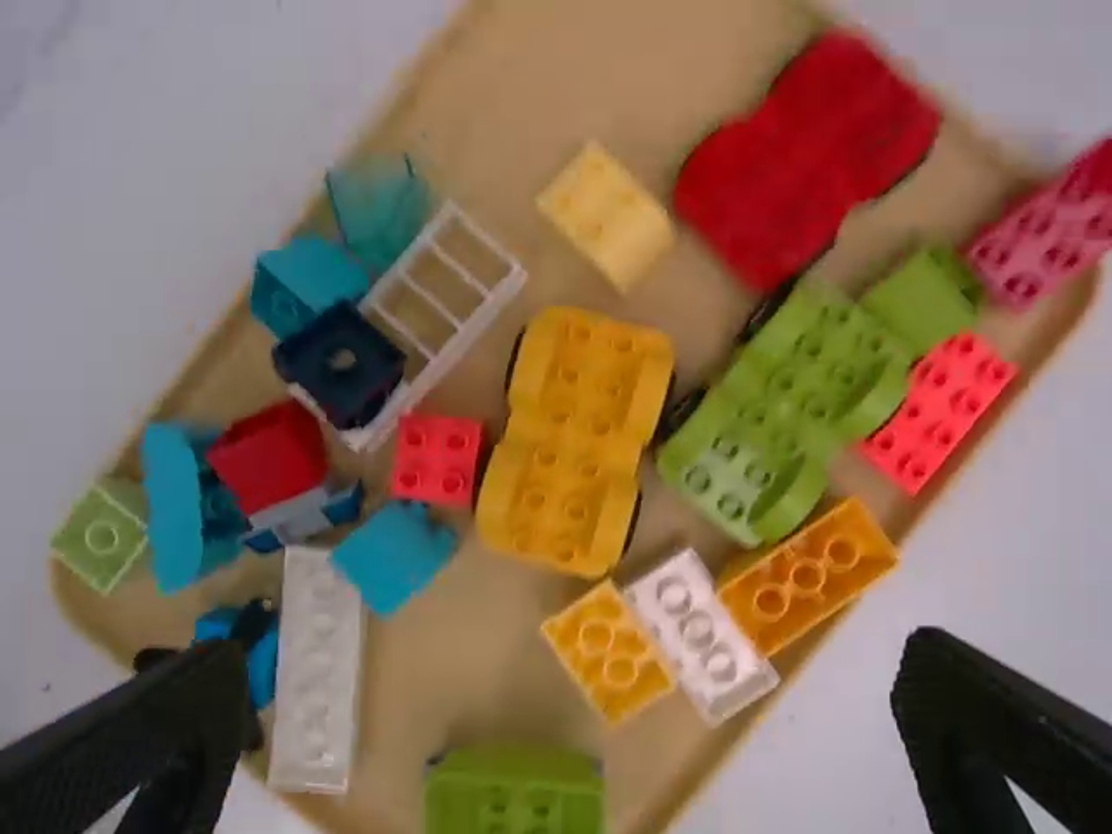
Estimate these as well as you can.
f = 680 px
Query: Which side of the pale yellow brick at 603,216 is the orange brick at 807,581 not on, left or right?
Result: Left
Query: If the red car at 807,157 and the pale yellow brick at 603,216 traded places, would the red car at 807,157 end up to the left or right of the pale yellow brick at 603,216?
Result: Left
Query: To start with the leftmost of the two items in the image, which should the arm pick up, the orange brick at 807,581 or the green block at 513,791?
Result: The green block
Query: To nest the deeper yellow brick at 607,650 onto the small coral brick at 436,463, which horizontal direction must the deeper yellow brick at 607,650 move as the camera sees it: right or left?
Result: Left
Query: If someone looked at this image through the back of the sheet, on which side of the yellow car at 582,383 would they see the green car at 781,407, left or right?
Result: Left
